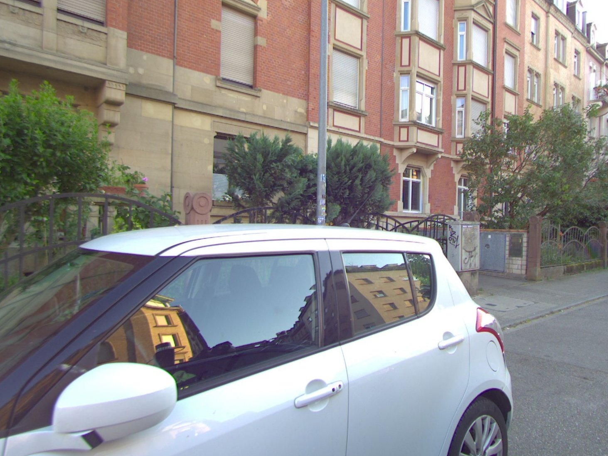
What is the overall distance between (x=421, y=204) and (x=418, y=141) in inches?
118

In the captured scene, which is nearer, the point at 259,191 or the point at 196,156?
the point at 259,191

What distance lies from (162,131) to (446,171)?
1328 centimetres

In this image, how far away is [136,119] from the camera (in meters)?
10.1

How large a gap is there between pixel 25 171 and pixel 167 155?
261 inches

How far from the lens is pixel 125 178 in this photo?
826 centimetres

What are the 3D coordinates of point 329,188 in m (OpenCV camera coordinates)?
(0.41, -0.60, 6.48)

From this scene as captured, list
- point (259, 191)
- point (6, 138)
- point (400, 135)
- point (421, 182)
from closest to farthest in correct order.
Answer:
point (6, 138) → point (259, 191) → point (400, 135) → point (421, 182)

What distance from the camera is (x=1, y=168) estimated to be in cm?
396

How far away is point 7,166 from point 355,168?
14.4 feet

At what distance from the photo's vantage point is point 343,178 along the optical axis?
6.49 m

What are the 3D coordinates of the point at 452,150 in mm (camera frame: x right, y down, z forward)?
(7036, -3534, 19192)

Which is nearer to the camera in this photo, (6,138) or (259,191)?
(6,138)

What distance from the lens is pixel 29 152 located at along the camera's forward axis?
4.01 metres

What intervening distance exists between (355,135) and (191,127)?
619 centimetres

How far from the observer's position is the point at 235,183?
6.15 metres

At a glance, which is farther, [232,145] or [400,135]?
[400,135]

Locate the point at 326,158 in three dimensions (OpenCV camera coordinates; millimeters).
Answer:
(337, -973, 6011)

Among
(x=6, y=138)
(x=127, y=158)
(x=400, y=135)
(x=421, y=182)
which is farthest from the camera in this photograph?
(x=421, y=182)

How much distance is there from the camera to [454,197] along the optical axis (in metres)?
19.4

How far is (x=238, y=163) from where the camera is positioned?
6077 mm

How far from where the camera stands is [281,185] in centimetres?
583

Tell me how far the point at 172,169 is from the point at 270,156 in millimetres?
5859
